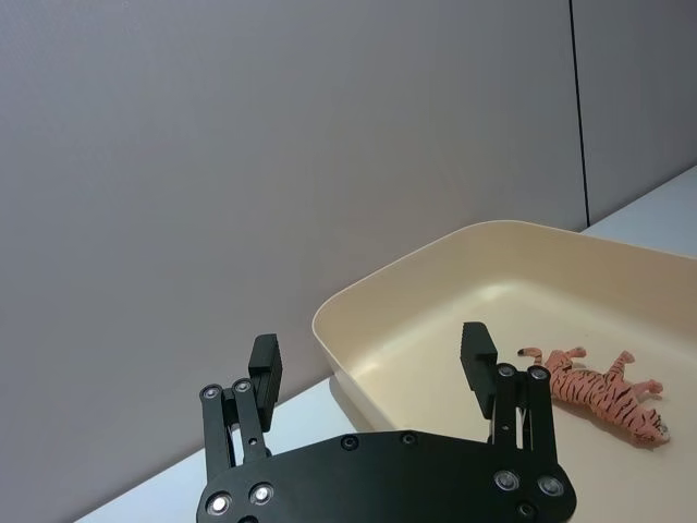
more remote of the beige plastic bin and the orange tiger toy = beige plastic bin
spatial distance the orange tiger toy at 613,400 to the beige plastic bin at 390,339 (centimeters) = 20.1
